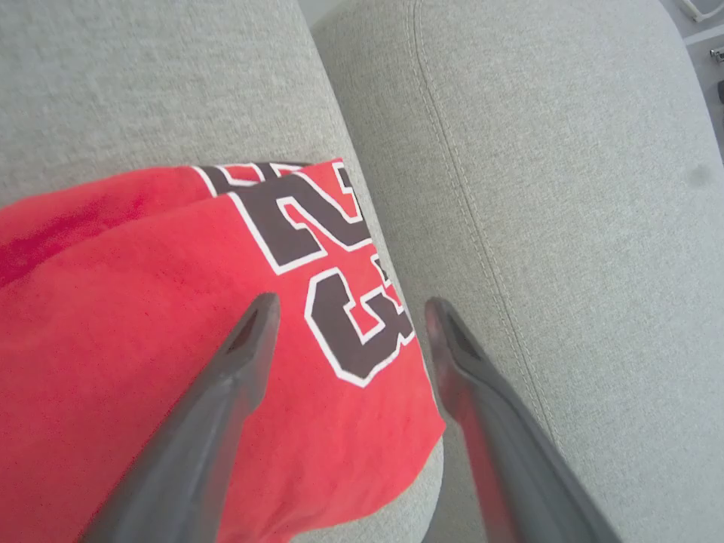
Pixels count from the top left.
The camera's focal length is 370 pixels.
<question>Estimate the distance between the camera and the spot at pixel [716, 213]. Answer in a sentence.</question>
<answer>That's 0.387 m.</answer>
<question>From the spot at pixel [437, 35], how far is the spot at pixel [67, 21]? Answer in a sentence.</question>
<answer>The distance is about 0.225 m.</answer>
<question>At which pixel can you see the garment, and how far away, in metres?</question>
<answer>[80, 317], 0.106 m</answer>
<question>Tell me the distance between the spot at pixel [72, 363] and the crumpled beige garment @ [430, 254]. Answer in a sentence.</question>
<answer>I can't see the crumpled beige garment here.</answer>
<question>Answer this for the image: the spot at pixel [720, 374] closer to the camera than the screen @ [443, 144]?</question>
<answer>No screen in view, so I can't say.</answer>
